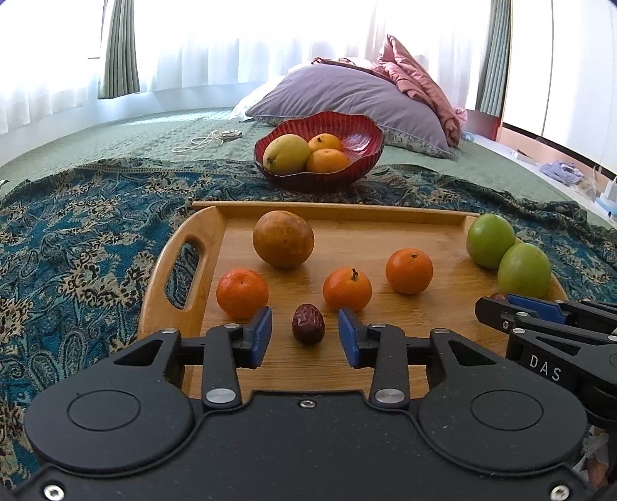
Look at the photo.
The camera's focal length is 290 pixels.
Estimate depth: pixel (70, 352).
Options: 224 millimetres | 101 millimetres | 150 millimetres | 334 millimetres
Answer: 150 millimetres
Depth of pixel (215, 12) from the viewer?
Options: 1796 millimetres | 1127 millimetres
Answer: 1127 millimetres
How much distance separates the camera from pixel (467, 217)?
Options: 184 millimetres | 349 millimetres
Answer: 349 millimetres
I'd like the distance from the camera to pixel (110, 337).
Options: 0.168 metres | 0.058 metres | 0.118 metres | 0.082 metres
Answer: 0.168 metres
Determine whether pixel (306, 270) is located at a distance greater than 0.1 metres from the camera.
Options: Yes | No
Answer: Yes
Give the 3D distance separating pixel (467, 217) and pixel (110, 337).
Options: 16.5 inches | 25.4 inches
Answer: 16.5 inches
